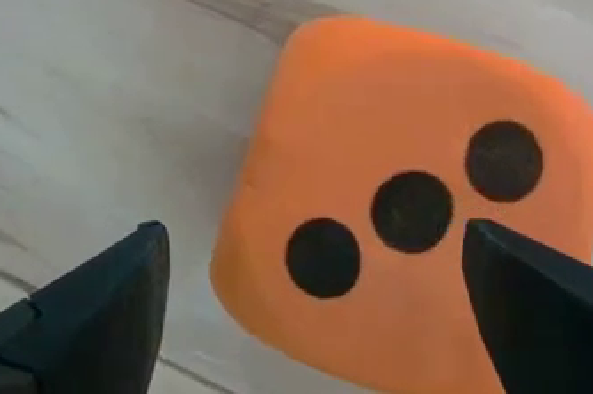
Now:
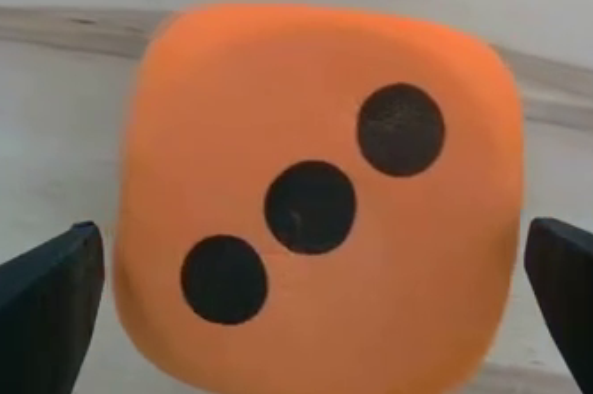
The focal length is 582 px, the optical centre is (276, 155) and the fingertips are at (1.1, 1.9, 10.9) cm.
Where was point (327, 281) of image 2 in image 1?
[412, 278]
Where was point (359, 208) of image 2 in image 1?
[453, 221]
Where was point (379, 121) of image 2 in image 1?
[486, 150]
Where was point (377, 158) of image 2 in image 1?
[478, 182]
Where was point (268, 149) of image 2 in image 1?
[387, 155]
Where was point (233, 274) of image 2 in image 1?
[332, 255]
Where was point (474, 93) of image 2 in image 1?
[573, 145]
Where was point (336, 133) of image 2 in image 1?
[448, 153]
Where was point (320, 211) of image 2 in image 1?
[418, 217]
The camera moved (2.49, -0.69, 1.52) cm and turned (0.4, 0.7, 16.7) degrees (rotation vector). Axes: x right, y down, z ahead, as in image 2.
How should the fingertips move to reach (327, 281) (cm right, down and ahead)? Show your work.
In image 1: (412, 278)
Lens distortion: small
Without the rotation = (412, 278) rotated by (-0.4, -0.7, -16.7) degrees = (435, 239)
Disparity in x = 435 - 327 = 108 px
Pixels from centre = 435 - 276 = 159 px
Depth = (focal length * move right - pixels from centre * move ahead) / disparity = (582 * 2.49 - 159 * 1.52) / 108 = (1449.18 - 241.68) / 108 = 1207.5 / 108 = 11.2 cm
Right of the camera = (x - centre x) * depth / focal length = (327 - 276) * 11.2 / 582 = 1.0 cm
Down from the camera = (y - centre y) * depth / focal length = (281 - 155) * 11.2 / 582 = 2.4 cm
Offset = (right, down, depth) - fingertips = (1.0, 2.4, 11.2) - (1.1, 1.9, 10.9) = (-0.1, 0.5, 0.3) cm
Between the fingers? yes
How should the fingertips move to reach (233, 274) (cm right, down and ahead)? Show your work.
In image 1: (332, 255)
Lens distortion: small
Without the rotation = (332, 255) rotated by (-0.4, -0.7, -16.7) degrees = (352, 240)
Disparity in x = 352 - 233 = 119 px
Pixels from centre = 352 - 276 = 76 px
Depth = (focal length * move right - pixels from centre * move ahead) / disparity = (582 * 2.49 - 76 * 1.52) / 119 = (1449.18 - 115.52) / 119 = 1333.66 / 119 = 11.2 cm
Right of the camera = (x - centre x) * depth / focal length = (233 - 276) * 11.2 / 582 = -0.8 cm
Down from the camera = (y - centre y) * depth / focal length = (274 - 155) * 11.2 / 582 = 2.3 cm
Offset = (right, down, depth) - fingertips = (-0.8, 2.3, 11.2) - (1.1, 1.9, 10.9) = (-1.9, 0.4, 0.3) cm
Between the fingers? yes
